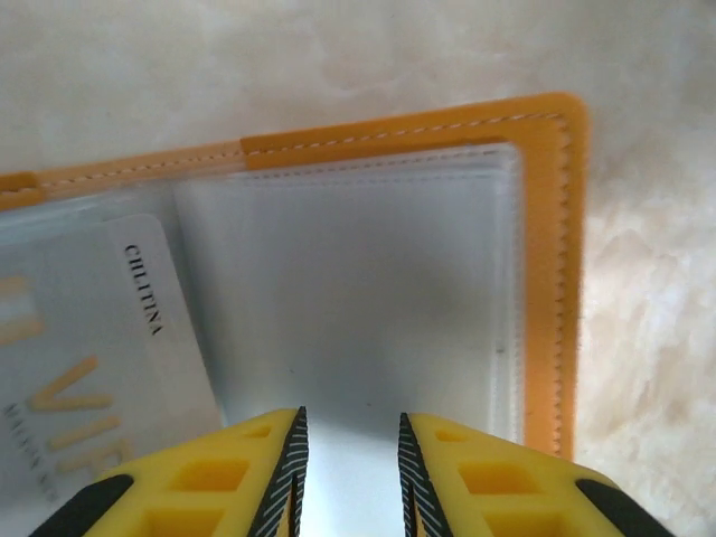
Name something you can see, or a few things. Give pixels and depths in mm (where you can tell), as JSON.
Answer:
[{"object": "card holder", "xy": [554, 279]}, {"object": "marbled table", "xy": [336, 67], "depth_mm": 107}, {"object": "pale card", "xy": [112, 369], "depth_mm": 83}]

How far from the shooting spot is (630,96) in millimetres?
163

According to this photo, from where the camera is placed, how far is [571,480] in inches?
2.52

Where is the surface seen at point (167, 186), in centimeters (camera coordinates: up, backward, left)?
(1.9, -9.4, 4.0)

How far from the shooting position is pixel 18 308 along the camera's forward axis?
0.07 m

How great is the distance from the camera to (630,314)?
19.3 cm

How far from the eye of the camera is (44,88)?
3.18 inches

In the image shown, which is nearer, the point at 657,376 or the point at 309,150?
the point at 309,150

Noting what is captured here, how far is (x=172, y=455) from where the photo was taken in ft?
0.23

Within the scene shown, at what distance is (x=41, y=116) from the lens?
0.267ft

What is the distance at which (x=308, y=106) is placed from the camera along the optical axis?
0.10 m

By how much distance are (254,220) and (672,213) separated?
0.19 meters

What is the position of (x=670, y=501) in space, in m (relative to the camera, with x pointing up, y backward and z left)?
(-0.134, -0.254, -0.187)

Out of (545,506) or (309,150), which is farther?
(309,150)

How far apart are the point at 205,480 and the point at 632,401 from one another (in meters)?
0.21

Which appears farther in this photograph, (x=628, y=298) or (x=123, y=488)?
(x=628, y=298)

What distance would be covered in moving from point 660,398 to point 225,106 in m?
0.25

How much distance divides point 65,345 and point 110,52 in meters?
0.06
